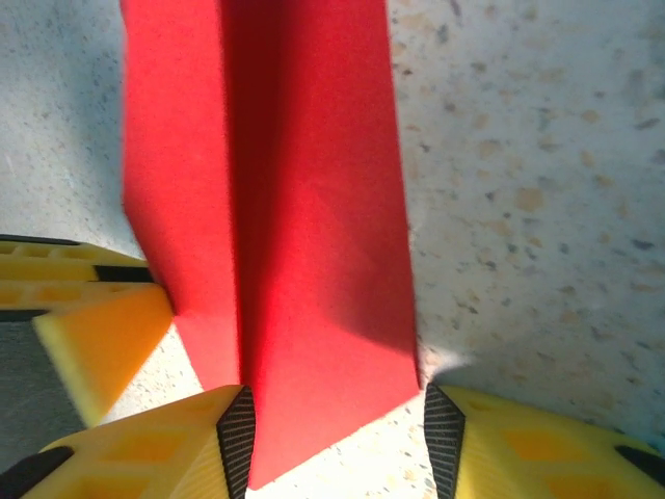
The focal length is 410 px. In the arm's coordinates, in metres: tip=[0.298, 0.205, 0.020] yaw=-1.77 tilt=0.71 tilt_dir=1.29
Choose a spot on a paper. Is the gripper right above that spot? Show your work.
Paper: pixel (301, 208)
Going straight down, the gripper lands at: (373, 376)
Gap right in the image ≈ -0.019 m
Gap up in the image ≈ 0.041 m
Image right, in the arm's axes = (cos(yaw), sin(yaw)) = (cos(-1.77), sin(-1.77)) = (-0.198, -0.980)
Image up, in the arm's axes = (-sin(yaw), cos(yaw)) = (0.980, -0.198)
Move = gap right * image right + gap up * image up = -0.019 * (-0.198, -0.980) + 0.041 * (0.980, -0.198) = (0.044, 0.011) m
Target = tip + move = (0.298, 0.205) + (0.044, 0.011) = (0.342, 0.216) m
Distance to move = sqrt(0.044^2 + 0.011^2) = 0.045 m
Lined up (within 0.02 m)? 0.045 >= 0.02, so no
